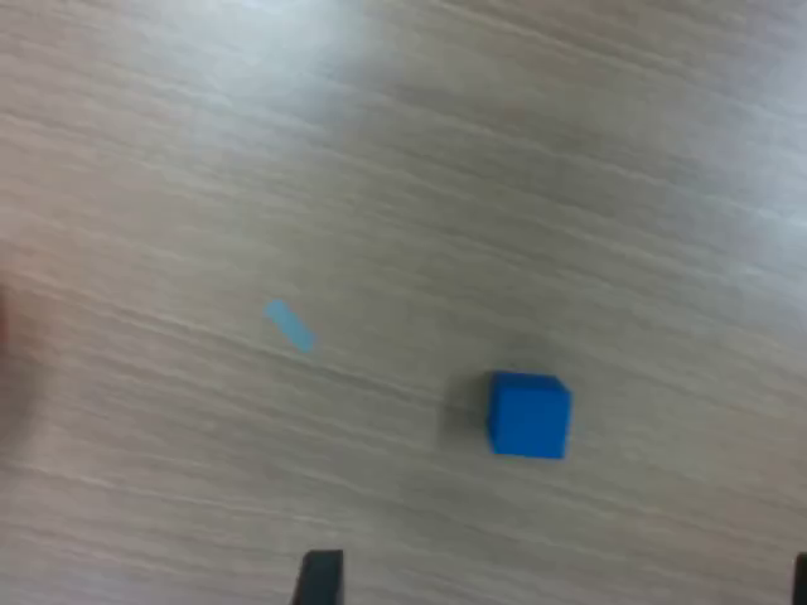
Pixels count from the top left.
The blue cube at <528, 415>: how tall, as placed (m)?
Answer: It's 0.026 metres tall.
